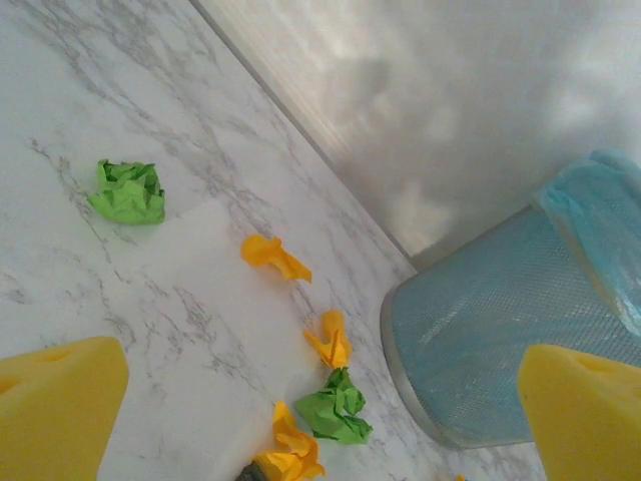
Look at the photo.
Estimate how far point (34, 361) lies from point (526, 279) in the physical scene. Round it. 37 cm.
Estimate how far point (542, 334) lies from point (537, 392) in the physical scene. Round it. 28 cm.
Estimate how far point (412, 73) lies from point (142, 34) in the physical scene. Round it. 32 cm.
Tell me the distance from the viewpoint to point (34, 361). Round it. 8 cm.
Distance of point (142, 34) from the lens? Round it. 41 cm.
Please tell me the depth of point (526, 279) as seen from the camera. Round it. 35 cm.
